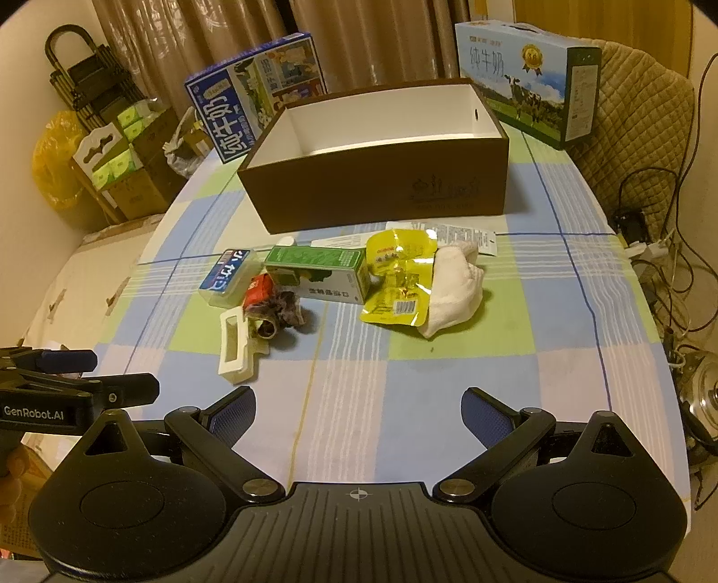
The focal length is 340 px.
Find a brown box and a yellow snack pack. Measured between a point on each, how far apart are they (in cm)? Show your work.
Brown box: pixel (409, 150), depth ≈ 35.2 cm
Yellow snack pack: pixel (400, 256), depth ≈ 35.2 cm
Difference in the image plane ≈ 12.7 cm
Depth difference = 35.2 - 35.2 = 0.0 cm
Distance = √(difference in the image plane² + depth difference²) = √(12.7² + 0.0²) = 12.7 cm
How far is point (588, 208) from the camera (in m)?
0.392
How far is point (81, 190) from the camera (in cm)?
112.6
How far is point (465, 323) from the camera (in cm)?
33.7
